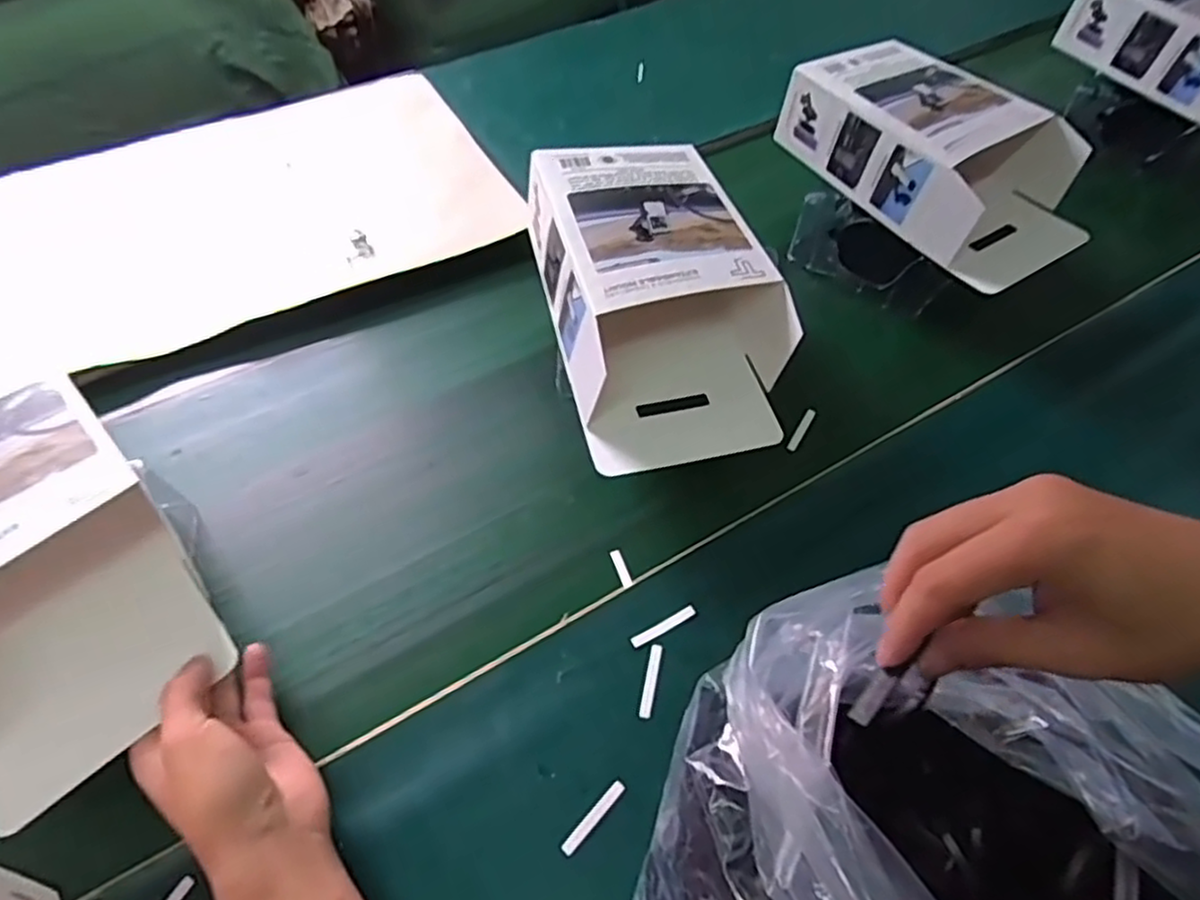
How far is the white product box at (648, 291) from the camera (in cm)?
52.7
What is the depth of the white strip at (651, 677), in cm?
44.6
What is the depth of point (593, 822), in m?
0.40
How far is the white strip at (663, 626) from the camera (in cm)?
46.7
